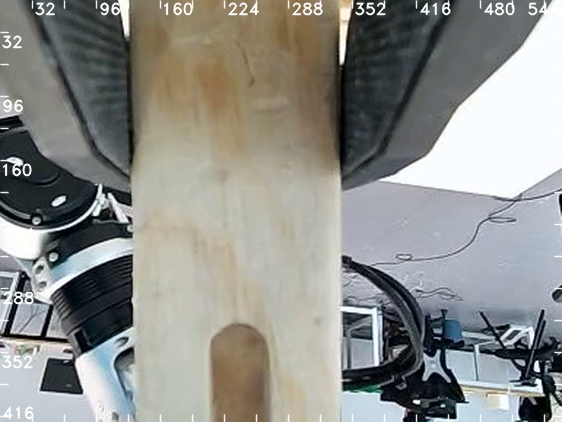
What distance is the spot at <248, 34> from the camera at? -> Depth: 82 millimetres.
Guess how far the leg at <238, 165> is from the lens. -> Depth: 82 millimetres.
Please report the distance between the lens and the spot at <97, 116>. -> It's roughly 68 millimetres from the lens.
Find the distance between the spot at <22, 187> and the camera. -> Close to 250 millimetres.
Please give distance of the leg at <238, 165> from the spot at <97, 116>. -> Around 26 millimetres, point to point.
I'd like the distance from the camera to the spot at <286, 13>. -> Close to 83 millimetres.
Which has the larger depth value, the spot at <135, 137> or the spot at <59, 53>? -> Looks like the spot at <135, 137>.
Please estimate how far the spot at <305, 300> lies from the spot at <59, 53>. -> approx 57 millimetres
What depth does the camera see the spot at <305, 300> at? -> Somewhere near 83 millimetres.
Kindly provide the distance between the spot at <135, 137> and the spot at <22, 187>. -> ~209 millimetres
